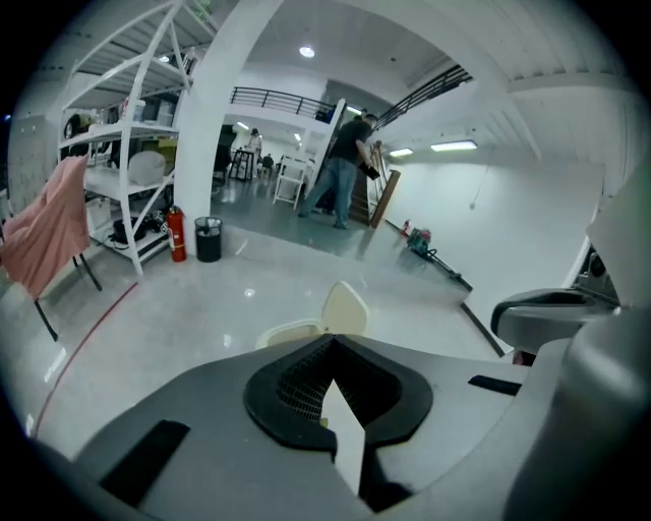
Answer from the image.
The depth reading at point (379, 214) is 3.03 m.
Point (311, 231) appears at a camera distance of 1.72 m.
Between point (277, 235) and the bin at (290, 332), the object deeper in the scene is point (277, 235).
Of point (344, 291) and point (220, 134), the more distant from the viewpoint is point (220, 134).
